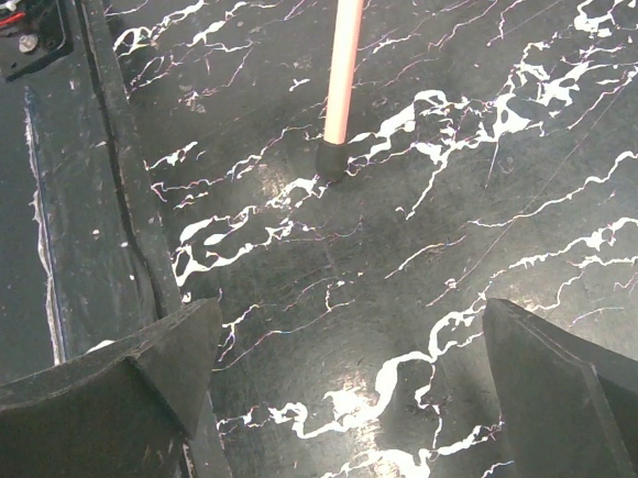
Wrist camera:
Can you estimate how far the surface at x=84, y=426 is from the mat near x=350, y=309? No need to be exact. 21 centimetres
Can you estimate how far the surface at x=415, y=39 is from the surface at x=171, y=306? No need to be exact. 25 centimetres
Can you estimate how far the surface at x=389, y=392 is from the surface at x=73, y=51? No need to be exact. 41 centimetres
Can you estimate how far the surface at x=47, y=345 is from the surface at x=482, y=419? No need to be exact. 30 centimetres
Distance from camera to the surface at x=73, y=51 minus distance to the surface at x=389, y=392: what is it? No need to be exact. 19 centimetres
